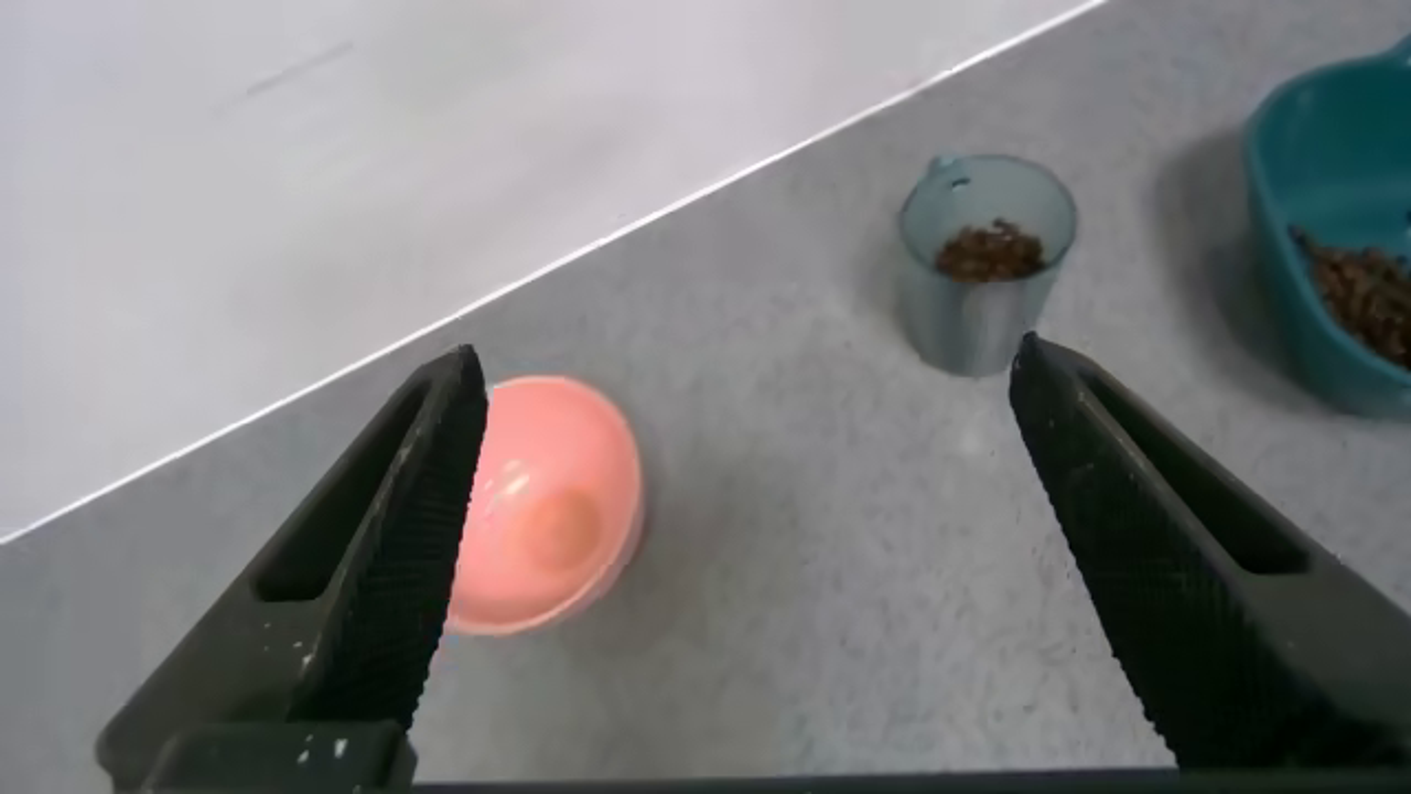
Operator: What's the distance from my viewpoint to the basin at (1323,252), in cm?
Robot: Estimated at 40.6cm.
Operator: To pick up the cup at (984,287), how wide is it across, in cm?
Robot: Around 8.3cm across.
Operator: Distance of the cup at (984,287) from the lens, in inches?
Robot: Depth: 13.4in.
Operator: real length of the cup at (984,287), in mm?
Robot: Approximately 124mm.
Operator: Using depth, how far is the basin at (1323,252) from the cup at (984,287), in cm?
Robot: Around 23.7cm.
